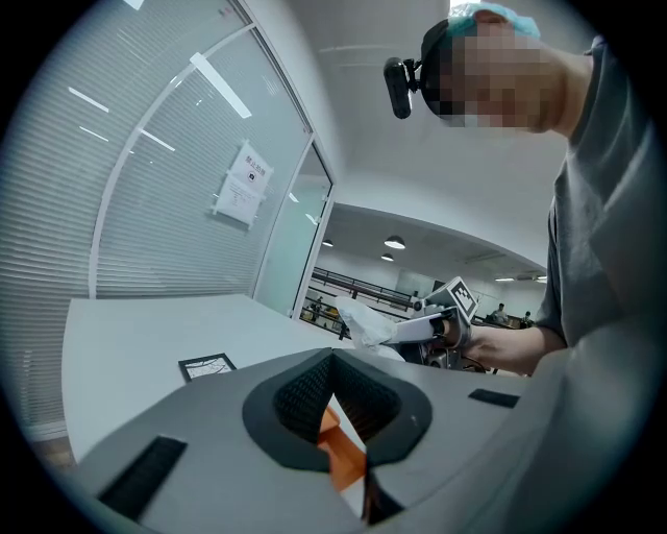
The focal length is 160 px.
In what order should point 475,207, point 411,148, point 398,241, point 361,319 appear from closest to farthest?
point 361,319 → point 475,207 → point 411,148 → point 398,241

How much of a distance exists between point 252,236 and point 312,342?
867 millimetres

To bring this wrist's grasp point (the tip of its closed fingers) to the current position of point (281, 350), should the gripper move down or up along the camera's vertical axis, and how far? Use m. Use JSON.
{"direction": "down", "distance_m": 0.287}

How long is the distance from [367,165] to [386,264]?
2.617 m

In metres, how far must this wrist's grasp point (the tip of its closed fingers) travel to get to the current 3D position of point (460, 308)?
0.199

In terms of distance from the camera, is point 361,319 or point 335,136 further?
point 335,136

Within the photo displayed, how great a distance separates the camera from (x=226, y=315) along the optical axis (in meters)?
0.673

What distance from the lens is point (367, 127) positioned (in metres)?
2.158

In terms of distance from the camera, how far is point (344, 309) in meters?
0.209

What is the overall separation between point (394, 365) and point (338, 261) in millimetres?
4409

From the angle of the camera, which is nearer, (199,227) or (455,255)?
(199,227)

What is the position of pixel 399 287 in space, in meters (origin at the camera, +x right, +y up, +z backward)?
(1.859, -0.596, -4.302)

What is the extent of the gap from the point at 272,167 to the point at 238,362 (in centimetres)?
124.7

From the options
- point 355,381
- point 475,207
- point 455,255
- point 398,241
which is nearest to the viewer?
point 355,381

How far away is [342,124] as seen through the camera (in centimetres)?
175.0

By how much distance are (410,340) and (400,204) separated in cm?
232.5

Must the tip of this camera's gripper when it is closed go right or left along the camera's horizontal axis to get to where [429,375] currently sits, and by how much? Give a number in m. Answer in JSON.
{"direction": "right", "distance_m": 0.035}

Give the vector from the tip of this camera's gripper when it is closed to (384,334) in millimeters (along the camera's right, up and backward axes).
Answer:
(55, -33, -77)

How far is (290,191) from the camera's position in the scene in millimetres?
1303

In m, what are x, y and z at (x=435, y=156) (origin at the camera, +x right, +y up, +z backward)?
(1.642, 1.805, -2.009)

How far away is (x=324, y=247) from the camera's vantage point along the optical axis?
460.6 centimetres

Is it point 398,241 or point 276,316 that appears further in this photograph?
point 398,241

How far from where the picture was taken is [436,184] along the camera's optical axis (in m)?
1.991

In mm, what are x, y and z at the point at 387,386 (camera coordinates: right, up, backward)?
(22, -50, -55)

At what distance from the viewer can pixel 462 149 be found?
1836 millimetres

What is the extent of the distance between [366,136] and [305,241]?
224.4 cm

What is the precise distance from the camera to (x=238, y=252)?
99.9 centimetres
